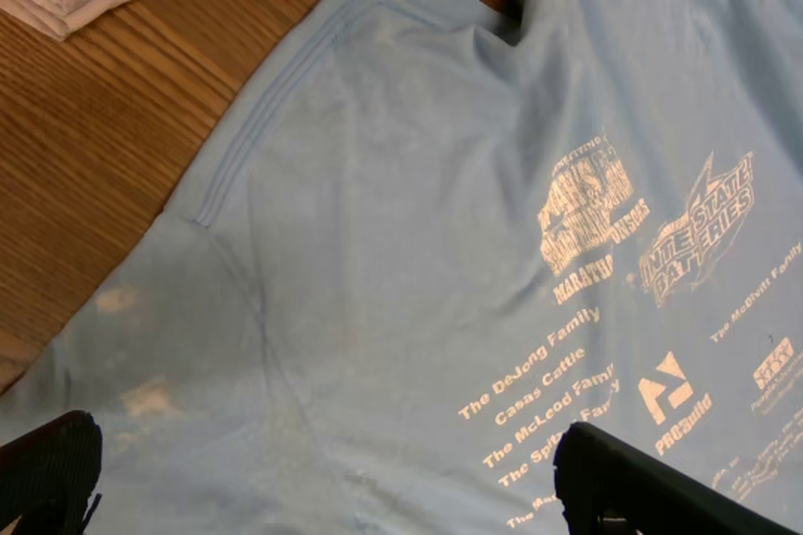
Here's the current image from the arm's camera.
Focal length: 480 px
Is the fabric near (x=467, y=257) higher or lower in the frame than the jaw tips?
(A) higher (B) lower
A

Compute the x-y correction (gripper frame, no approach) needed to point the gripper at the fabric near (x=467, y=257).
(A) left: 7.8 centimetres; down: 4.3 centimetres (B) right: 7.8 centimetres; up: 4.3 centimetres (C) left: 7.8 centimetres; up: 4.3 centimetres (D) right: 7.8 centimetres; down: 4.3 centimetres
D

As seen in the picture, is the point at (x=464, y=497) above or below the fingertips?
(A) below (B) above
A

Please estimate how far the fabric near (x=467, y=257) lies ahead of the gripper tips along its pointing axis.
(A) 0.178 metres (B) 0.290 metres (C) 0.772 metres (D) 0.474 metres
A

